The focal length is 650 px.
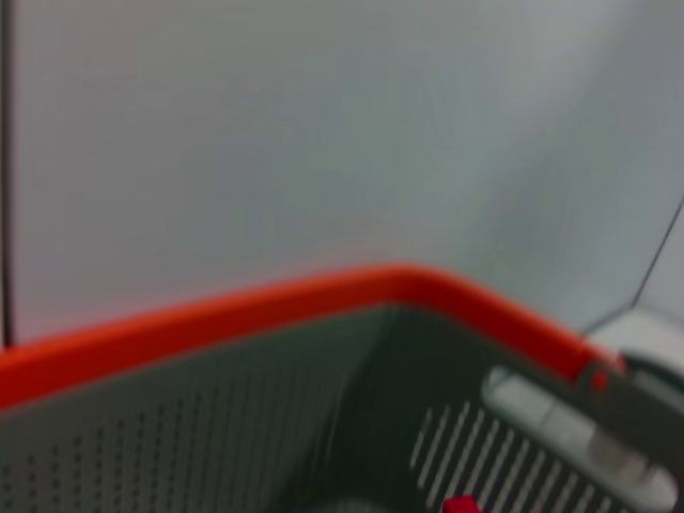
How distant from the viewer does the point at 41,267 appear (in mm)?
250

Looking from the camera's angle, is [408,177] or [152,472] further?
[408,177]

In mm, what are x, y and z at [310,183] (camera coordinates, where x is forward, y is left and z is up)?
(333, 12, 40)

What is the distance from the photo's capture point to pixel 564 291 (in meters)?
0.657

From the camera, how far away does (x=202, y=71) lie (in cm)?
26.1

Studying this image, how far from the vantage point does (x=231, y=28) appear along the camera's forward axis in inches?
10.32

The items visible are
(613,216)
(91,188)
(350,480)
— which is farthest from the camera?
(613,216)

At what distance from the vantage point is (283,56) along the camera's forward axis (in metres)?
0.286

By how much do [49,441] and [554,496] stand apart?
26.6 centimetres

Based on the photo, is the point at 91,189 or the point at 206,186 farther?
the point at 206,186

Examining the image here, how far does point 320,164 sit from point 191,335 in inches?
4.20

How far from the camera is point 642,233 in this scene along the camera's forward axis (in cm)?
75.1

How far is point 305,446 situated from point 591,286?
430 mm

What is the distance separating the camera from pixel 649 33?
0.534 meters

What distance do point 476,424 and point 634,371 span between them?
0.331 ft

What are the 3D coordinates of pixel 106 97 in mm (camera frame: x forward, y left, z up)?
(239, 83, 59)

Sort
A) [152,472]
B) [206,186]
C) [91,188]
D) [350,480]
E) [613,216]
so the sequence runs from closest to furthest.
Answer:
1. [91,188]
2. [206,186]
3. [152,472]
4. [350,480]
5. [613,216]

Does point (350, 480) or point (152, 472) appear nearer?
point (152, 472)

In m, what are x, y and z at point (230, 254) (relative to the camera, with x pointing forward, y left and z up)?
(0.316, 0.051, 0.003)

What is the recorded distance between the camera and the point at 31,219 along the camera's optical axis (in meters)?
0.239

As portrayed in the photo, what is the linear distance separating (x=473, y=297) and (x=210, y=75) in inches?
7.85

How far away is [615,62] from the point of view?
0.514 m

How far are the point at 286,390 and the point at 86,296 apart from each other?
0.461 ft
